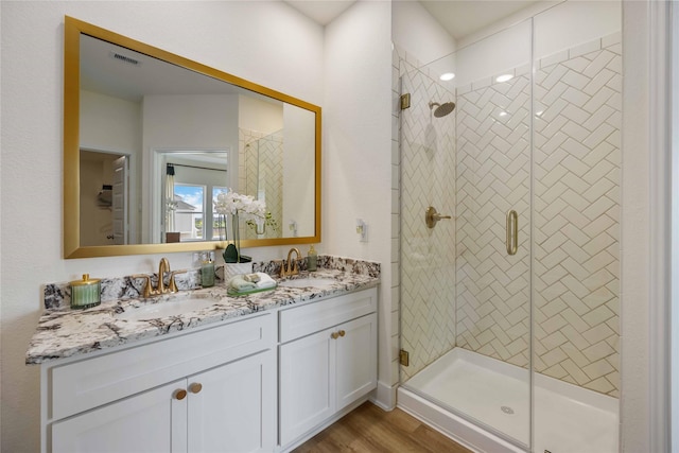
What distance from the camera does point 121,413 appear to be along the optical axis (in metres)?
0.94

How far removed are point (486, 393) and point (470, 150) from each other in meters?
1.82

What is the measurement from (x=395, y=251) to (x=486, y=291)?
3.22ft

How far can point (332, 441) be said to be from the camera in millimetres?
1527

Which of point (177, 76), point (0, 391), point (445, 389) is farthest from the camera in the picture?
point (445, 389)

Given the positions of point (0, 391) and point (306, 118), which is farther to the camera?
point (306, 118)

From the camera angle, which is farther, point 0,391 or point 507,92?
point 507,92

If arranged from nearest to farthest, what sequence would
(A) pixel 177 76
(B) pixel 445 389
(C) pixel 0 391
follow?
1. (C) pixel 0 391
2. (A) pixel 177 76
3. (B) pixel 445 389

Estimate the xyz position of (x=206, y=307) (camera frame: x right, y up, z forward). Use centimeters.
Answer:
(-63, -38, 131)

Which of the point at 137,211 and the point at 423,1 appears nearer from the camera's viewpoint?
the point at 137,211

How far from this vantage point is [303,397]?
1.46 m

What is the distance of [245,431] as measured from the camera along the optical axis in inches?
48.8

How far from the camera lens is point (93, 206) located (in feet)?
4.32

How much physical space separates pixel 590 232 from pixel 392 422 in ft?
5.76

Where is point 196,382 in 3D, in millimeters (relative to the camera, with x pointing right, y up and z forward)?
(-570, -623, 1104)

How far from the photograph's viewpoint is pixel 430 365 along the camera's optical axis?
6.94ft

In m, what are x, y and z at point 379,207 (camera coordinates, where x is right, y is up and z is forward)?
(0.27, 0.13, 1.89)

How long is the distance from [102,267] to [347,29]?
87.9 inches

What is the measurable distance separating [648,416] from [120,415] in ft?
6.05

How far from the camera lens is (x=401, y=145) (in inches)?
74.6

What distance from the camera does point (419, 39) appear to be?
211 centimetres

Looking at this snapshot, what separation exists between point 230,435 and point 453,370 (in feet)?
5.62

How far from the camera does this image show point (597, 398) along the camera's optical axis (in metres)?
1.78
